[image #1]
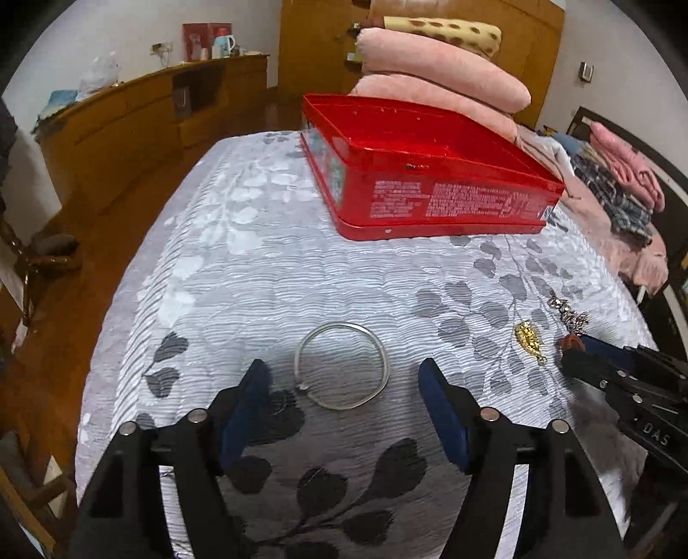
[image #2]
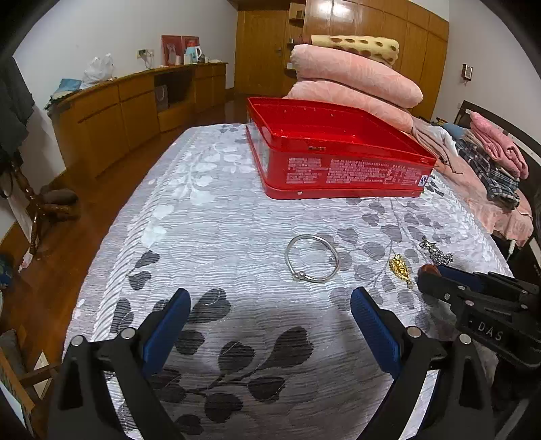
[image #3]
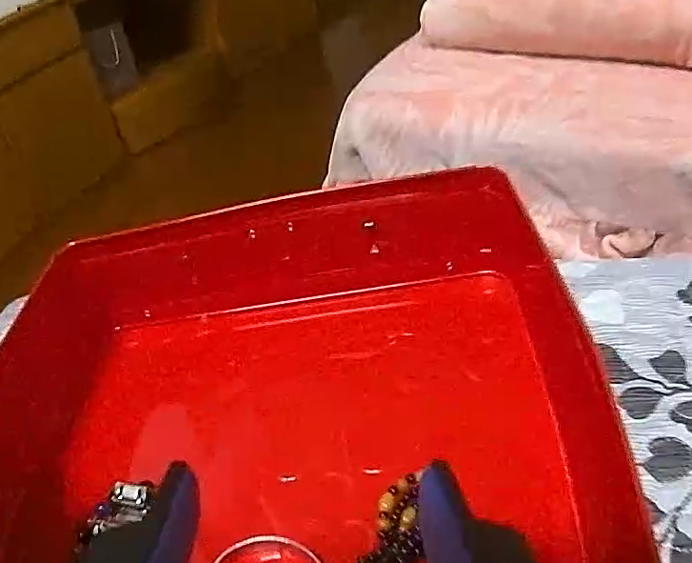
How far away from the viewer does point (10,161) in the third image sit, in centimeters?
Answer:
140.1 cm
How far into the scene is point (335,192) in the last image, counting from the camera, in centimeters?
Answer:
29.2 cm
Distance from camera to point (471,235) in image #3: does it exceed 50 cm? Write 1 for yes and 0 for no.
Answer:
0
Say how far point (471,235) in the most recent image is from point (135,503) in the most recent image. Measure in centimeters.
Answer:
21.0 cm
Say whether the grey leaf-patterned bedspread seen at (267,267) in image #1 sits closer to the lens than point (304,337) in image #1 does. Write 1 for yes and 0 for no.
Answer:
0
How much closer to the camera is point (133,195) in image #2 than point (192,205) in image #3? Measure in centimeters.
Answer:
130.2 cm
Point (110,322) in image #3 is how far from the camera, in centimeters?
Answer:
33.4 cm
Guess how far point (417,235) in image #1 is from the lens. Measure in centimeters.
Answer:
19.5 cm
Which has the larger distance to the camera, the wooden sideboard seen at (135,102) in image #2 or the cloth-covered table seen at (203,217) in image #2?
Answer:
the wooden sideboard
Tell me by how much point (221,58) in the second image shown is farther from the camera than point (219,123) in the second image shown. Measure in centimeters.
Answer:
71.1 cm
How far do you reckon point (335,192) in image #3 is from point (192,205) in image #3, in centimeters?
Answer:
128.8 cm
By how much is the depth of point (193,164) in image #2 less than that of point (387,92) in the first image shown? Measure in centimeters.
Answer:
45.0 cm
